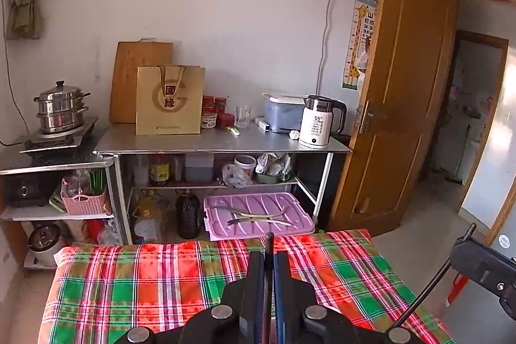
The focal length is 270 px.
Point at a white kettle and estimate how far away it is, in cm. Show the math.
Position in the image: (316, 130)
Edge pixels: (320, 147), (326, 97)
Apparent size = √((326 − 320)² + (147 − 97)²) = 50 px
Real size ≈ 24.0 cm
Depth = focal length × real size ÷ apparent size = 270 × 24.0 ÷ 50 = 129.6 cm
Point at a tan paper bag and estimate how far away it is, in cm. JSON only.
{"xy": [170, 91], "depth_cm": 108.3}
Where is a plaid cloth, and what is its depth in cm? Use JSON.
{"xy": [107, 290], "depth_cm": 42.5}
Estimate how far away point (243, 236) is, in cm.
122.8
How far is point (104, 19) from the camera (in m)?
0.999
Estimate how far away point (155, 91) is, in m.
1.052
